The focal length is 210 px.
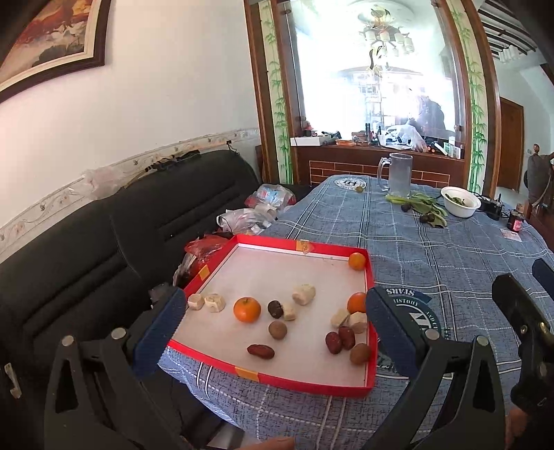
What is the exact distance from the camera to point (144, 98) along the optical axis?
0.86m

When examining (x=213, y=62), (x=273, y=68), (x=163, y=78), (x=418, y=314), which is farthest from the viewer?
(x=273, y=68)

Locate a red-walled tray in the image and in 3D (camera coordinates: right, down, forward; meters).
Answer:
(332, 386), at (0.053, 0.145, 0.150)

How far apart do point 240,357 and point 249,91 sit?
1.85 m

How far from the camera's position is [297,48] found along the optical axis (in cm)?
120.1

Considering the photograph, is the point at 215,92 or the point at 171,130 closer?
the point at 171,130

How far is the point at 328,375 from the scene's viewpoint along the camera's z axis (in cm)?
18.5

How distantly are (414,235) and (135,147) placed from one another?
1.28 m

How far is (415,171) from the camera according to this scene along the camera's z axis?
3.426 ft

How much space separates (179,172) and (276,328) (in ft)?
3.37

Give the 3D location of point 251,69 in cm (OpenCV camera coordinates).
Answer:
(-19.3, -134.1, 143.0)

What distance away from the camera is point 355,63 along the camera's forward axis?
3.460 feet

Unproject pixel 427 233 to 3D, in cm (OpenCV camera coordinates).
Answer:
(36.7, 1.2, 41.7)

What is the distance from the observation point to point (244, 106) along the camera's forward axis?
155.1cm

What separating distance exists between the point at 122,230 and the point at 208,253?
396mm

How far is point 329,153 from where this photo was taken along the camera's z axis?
1294 mm

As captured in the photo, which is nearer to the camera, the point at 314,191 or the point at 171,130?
the point at 314,191

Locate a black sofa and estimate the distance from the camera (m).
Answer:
(104,242), 0.655 m

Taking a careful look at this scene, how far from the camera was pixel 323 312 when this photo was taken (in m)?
0.27
